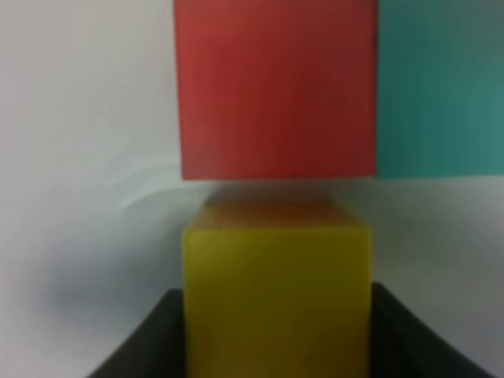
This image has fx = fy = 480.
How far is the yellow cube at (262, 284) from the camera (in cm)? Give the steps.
Actual size ≈ 3.9 cm
Endpoints: (183, 284), (371, 284)
Apparent size = 371 - 183 = 188 px
Distance from the camera = focal length · actual size / apparent size = 480 · 3.9 / 188 = 10.0 cm
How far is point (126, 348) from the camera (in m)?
0.096
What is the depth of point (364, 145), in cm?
10.2
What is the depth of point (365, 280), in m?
0.101
